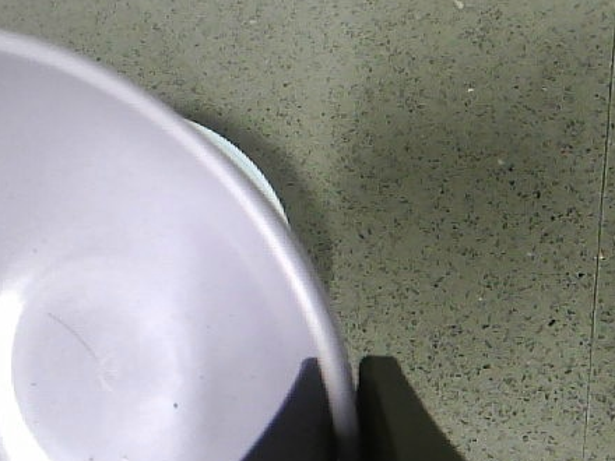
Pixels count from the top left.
farther from viewpoint the surface at (129, 38) vs the surface at (136, 370):
The surface at (129, 38)
farther from viewpoint the surface at (113, 155) vs the surface at (608, 6):
The surface at (608, 6)
the surface at (67, 294) z-depth:
163 millimetres
the surface at (31, 125) depth from viewpoint:
144 millimetres
camera depth of the surface at (78, 428):
162 millimetres
